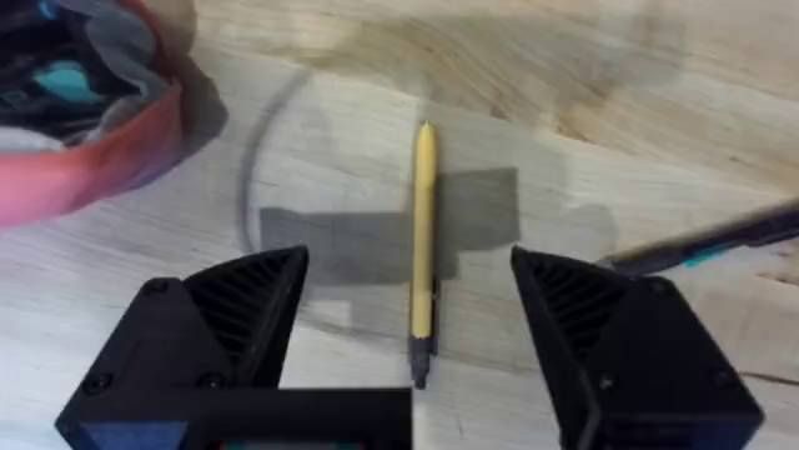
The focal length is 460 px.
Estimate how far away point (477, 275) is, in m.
0.249
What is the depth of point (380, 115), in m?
0.226
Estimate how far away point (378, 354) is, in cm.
26.1
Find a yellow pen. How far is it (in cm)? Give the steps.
Position in the image: (422, 238)
Opposite edges: (421, 388), (425, 123)
Size in pixels = √((425 − 421)² + (388 − 123)²) = 265 px
Actual size ≈ 14.7 cm
Distance = focal length × actual size / size in pixels = 460 × 14.7 / 265 = 25.5 cm
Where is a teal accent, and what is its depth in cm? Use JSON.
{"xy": [698, 261], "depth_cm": 24.2}
